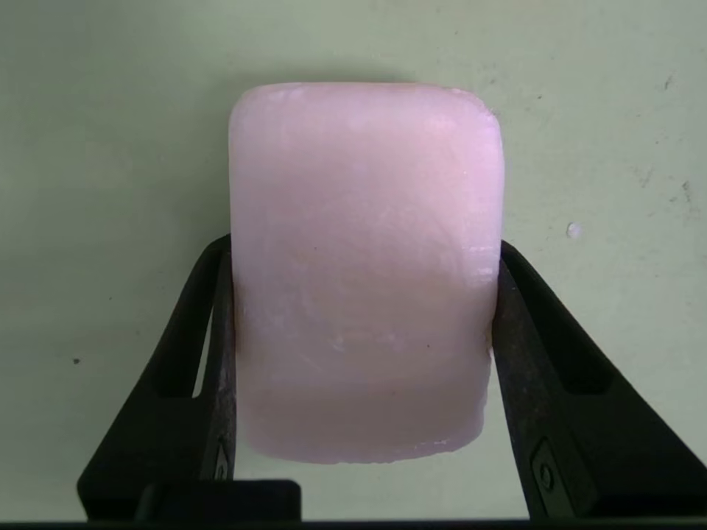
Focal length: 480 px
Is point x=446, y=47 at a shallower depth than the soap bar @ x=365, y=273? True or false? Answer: false
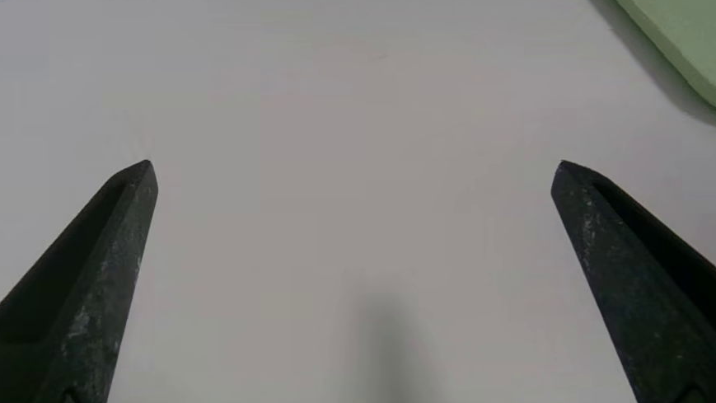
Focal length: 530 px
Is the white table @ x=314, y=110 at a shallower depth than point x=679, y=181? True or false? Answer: false
